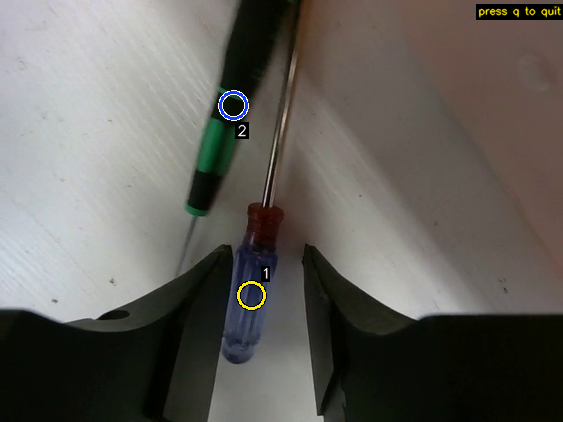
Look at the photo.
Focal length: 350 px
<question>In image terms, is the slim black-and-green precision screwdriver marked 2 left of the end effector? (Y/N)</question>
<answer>Y.</answer>
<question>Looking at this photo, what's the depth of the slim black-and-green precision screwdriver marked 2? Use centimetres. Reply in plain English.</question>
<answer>12 centimetres, roughly.</answer>
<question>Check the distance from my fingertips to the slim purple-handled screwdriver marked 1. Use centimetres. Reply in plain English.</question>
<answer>roughly 2 centimetres</answer>
